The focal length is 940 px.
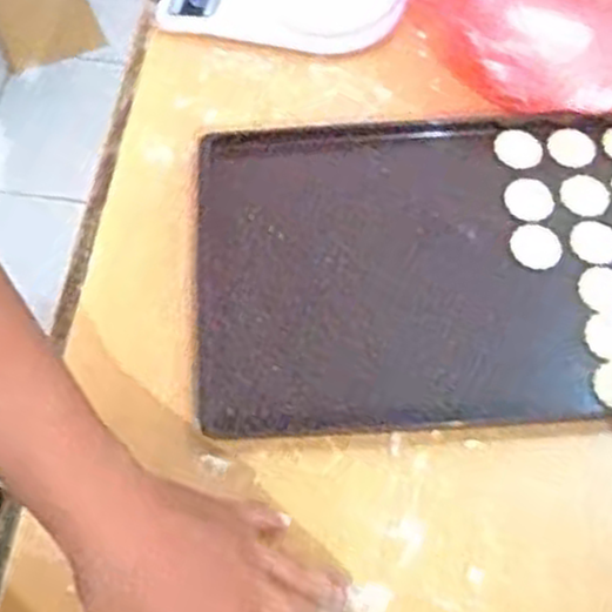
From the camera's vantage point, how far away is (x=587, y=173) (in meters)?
0.714

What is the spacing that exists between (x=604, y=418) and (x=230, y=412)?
0.816 ft

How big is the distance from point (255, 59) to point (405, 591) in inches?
16.55

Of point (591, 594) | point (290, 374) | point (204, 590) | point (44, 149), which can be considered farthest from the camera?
point (44, 149)

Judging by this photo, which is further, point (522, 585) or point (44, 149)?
point (44, 149)

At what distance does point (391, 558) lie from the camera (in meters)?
0.597

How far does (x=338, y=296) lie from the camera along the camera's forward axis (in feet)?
2.227

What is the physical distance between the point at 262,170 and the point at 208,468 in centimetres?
23.3

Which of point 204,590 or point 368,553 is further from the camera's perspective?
point 368,553

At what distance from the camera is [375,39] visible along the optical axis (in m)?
0.761

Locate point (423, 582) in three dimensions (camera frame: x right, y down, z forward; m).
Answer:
(0.072, 0.168, 0.590)

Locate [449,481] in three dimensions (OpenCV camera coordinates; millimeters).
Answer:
(92, 112, 615)

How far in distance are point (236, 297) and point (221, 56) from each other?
209 millimetres

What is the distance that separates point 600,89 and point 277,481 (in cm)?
38.2

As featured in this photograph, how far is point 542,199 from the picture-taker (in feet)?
2.290

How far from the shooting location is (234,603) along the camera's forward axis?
0.509 m

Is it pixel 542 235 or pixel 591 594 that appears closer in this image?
pixel 591 594

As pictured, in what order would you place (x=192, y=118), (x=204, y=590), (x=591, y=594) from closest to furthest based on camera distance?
(x=204, y=590)
(x=591, y=594)
(x=192, y=118)

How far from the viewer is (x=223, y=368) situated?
0.653m

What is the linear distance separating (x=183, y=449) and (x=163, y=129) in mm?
255

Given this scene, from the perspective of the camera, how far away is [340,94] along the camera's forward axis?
740mm

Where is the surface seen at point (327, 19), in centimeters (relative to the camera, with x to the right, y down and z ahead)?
(1.7, -23.6, 75.5)

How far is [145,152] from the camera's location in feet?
2.365
